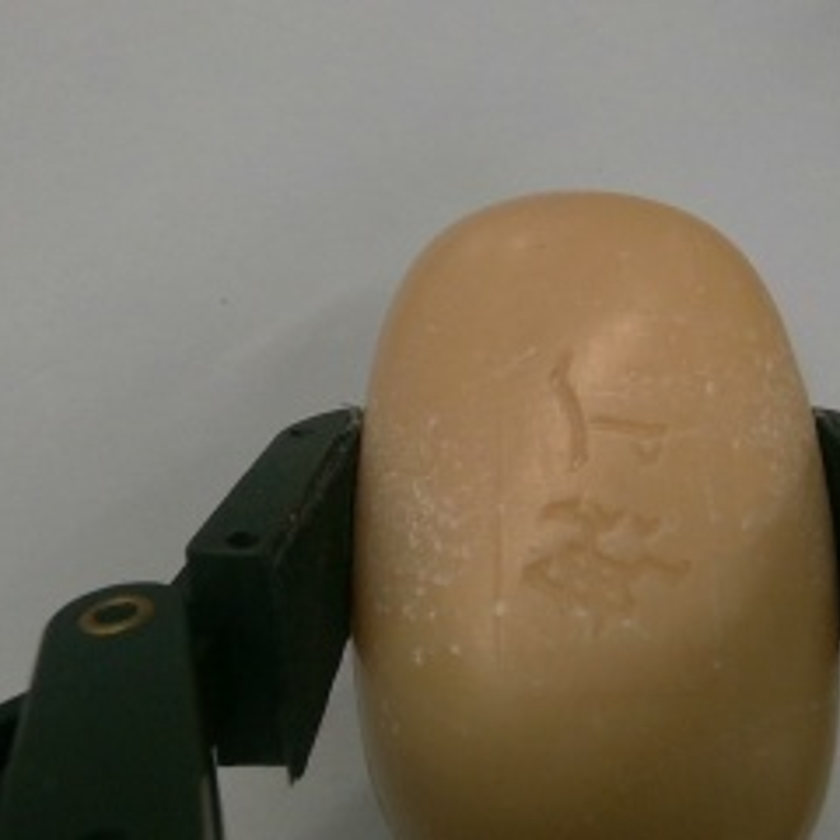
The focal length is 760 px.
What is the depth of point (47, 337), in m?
0.155
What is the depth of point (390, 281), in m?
0.163
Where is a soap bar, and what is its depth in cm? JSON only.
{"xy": [600, 593], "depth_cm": 7.2}
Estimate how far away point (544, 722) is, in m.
0.069
